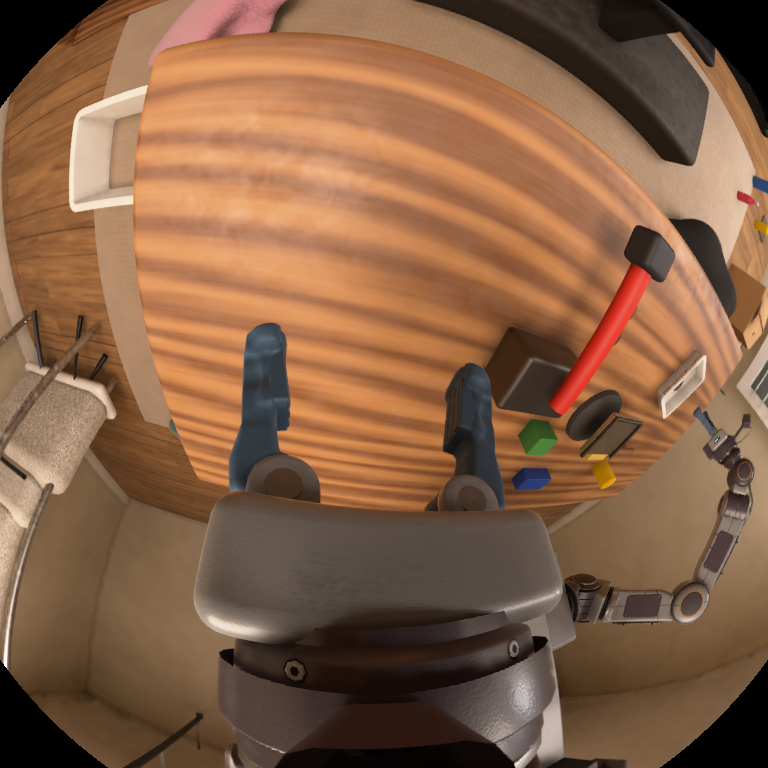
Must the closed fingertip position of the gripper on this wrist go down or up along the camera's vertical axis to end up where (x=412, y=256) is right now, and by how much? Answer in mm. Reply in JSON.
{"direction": "up", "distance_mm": 130}

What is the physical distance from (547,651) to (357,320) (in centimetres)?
34.1

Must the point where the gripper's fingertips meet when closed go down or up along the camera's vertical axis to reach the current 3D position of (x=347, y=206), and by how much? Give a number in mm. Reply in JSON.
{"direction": "up", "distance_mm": 171}

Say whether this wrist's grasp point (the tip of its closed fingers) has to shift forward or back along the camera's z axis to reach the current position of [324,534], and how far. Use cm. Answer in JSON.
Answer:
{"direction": "back", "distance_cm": 8.1}

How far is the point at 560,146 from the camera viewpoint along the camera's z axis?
0.193 m

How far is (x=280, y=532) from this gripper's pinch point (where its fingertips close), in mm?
90

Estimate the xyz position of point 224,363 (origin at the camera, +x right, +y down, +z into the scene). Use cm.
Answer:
(-23.1, -3.0, 36.8)

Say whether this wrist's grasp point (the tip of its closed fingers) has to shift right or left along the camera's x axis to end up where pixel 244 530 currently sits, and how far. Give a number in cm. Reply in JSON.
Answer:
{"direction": "left", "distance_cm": 1.7}

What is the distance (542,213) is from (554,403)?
8.97 inches

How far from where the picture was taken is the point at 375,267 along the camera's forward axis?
0.296 metres

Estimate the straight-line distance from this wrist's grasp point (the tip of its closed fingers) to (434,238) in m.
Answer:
0.221

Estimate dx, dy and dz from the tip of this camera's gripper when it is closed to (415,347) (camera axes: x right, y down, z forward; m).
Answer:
(0.046, -0.038, 0.247)

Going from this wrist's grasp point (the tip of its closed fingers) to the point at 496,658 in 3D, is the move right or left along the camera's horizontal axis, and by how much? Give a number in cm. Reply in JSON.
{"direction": "right", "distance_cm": 2.1}

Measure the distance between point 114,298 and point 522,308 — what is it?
1.646m

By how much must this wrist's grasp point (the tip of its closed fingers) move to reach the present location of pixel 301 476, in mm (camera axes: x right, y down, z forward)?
(-15, 32, -58)

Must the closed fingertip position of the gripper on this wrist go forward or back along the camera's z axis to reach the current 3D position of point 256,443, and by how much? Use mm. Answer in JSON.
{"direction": "back", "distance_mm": 53}

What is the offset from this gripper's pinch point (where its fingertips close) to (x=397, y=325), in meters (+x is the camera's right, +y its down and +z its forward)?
(0.022, -0.063, 0.224)

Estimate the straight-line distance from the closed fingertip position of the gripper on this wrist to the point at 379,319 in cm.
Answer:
22.8

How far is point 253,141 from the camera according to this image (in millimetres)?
190

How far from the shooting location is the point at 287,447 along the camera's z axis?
500mm
